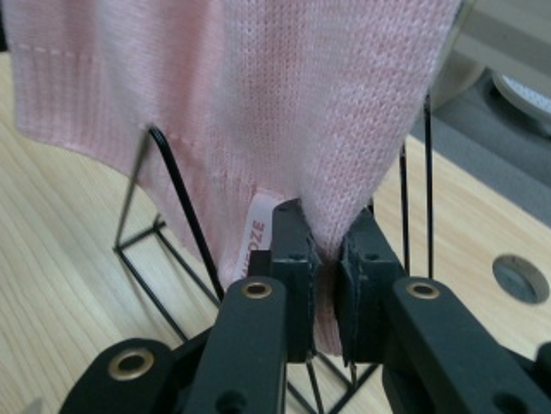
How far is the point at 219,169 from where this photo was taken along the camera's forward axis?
140 mm

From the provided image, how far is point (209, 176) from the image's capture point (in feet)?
0.477

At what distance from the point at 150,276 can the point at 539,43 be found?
1267 millimetres

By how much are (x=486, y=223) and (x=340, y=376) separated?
0.219 m

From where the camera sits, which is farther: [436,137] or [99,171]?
[436,137]

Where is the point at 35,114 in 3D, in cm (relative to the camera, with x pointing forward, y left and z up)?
(15.8, 10.0, 3.9)

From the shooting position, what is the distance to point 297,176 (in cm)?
10.8

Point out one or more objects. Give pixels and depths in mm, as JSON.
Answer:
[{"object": "small white label", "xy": [257, 235], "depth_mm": 136}, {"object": "beanie", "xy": [267, 104], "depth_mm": 104}]

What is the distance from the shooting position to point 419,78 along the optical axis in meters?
0.071

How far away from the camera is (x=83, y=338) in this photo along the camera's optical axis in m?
0.245

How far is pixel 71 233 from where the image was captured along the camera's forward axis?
295mm

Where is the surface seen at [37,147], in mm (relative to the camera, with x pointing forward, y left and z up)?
(349, 220, 55)

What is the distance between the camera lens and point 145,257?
0.947ft

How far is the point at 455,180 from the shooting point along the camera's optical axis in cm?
39.2

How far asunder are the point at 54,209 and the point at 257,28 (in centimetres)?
28.2

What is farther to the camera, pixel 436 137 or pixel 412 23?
pixel 436 137

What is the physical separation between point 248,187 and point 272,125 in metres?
0.032

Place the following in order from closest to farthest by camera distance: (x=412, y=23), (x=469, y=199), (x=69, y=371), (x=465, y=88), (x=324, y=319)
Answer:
(x=412, y=23), (x=324, y=319), (x=69, y=371), (x=469, y=199), (x=465, y=88)
